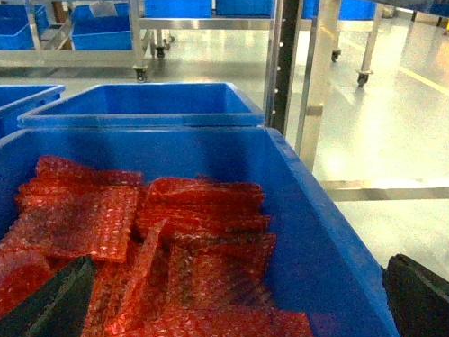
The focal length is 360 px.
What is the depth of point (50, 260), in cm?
33.3
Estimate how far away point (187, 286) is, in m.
0.33
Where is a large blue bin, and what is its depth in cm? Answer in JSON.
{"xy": [127, 104], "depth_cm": 93.4}
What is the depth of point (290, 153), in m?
0.39
